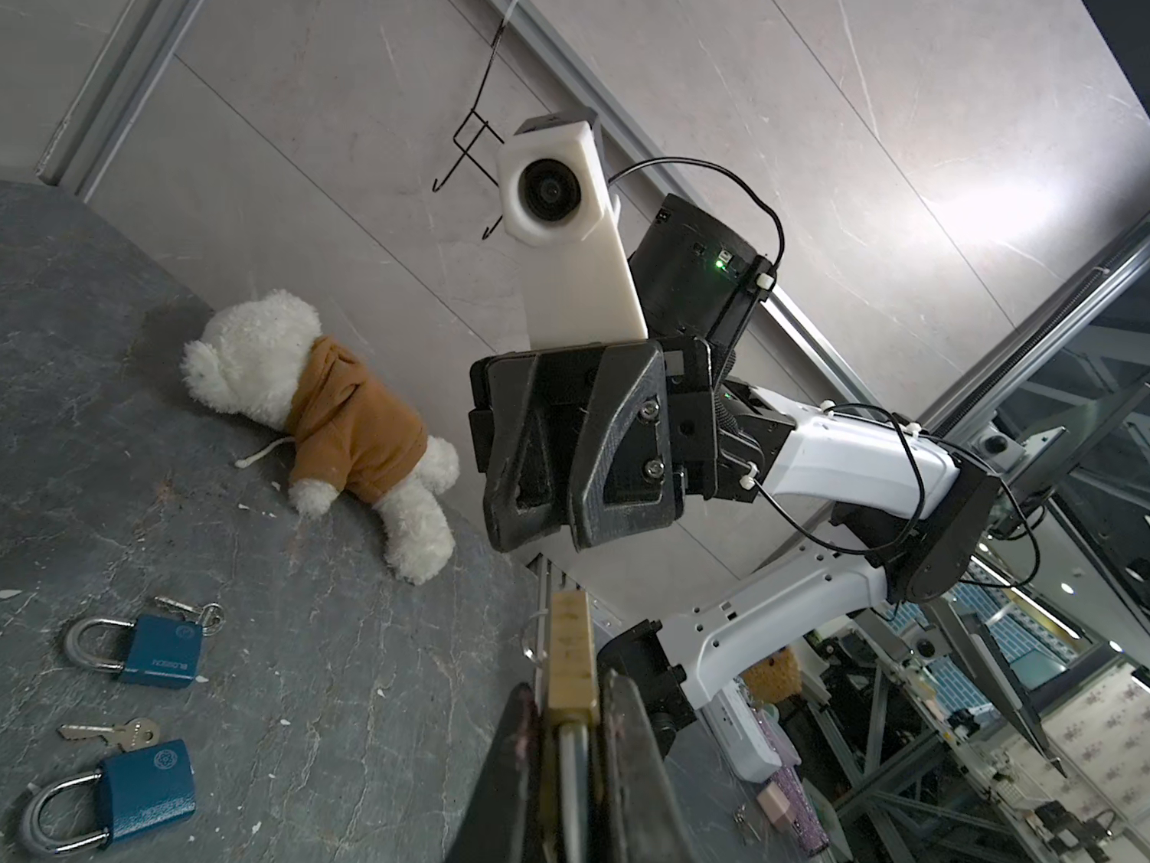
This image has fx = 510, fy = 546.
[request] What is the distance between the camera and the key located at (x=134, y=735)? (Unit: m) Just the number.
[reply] 0.273
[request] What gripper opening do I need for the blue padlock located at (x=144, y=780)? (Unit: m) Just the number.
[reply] 0.034
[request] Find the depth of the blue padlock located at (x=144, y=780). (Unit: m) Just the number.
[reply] 0.253
